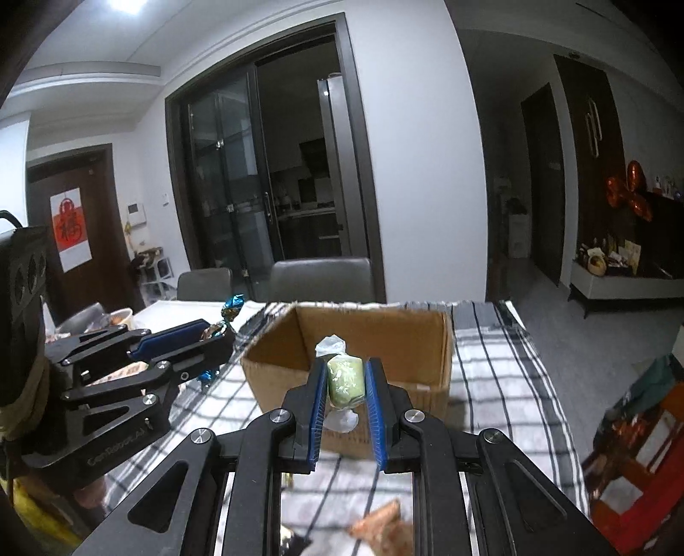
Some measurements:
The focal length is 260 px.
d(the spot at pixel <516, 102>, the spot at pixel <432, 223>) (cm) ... 280.2
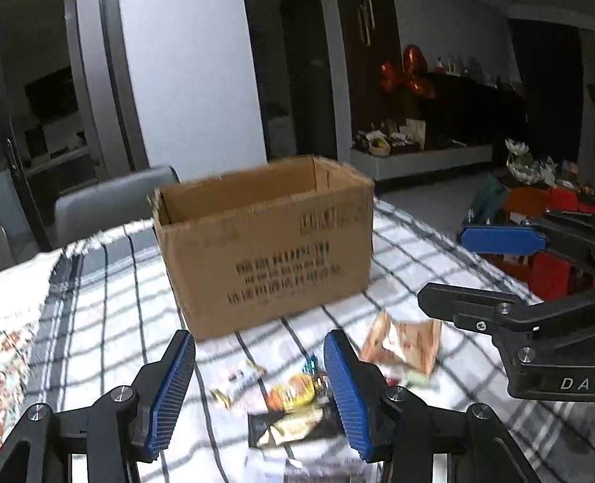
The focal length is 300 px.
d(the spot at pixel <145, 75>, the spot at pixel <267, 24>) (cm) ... 264.7
